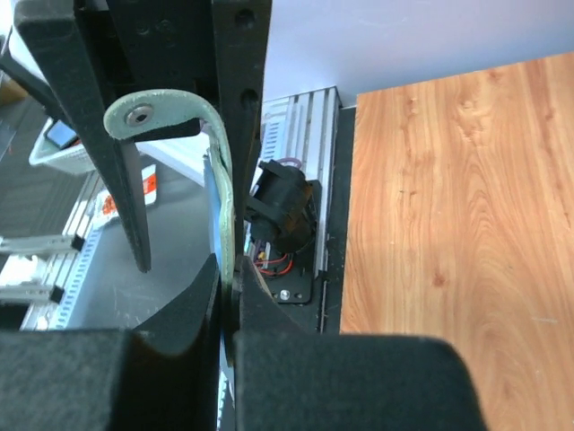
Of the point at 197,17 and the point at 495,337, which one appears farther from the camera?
the point at 495,337

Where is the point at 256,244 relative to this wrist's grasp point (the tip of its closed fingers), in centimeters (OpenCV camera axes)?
(-2.6, 2.5, 42.9)

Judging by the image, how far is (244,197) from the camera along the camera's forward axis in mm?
181

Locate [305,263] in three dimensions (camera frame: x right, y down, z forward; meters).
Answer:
(0.024, 0.067, 0.544)

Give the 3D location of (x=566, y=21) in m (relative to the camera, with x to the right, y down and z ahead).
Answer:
(0.381, -0.267, 0.567)

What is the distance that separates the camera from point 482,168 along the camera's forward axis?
536 mm

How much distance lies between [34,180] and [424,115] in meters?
2.817

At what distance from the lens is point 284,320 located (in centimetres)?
8.3

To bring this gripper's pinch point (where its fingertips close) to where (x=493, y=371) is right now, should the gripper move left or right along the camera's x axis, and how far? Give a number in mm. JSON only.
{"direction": "right", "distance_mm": 231}

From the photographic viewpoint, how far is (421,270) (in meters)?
0.494

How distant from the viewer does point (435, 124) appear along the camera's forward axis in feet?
1.963

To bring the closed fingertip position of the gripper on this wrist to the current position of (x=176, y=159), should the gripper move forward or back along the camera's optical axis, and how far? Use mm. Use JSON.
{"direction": "forward", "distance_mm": 280}

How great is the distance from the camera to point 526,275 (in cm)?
45.2

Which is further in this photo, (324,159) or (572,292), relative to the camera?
(324,159)

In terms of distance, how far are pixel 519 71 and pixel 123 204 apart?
2.059 feet

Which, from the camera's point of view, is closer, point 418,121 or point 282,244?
point 282,244

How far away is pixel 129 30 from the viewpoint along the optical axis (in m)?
0.142

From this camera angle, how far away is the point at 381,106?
25.76 inches

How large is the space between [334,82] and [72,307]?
2.066ft

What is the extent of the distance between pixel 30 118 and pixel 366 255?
11.842 feet

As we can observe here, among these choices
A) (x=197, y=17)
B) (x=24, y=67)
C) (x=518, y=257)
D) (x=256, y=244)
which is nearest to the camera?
(x=197, y=17)

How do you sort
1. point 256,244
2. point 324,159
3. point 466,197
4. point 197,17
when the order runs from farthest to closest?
point 324,159
point 256,244
point 466,197
point 197,17

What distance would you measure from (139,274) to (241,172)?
54.7cm

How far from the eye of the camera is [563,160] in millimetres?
504

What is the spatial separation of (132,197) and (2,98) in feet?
14.524

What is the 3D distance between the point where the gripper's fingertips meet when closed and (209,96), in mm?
78

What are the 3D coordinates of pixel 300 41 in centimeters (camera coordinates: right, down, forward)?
(2.2, -28.9, 64.4)
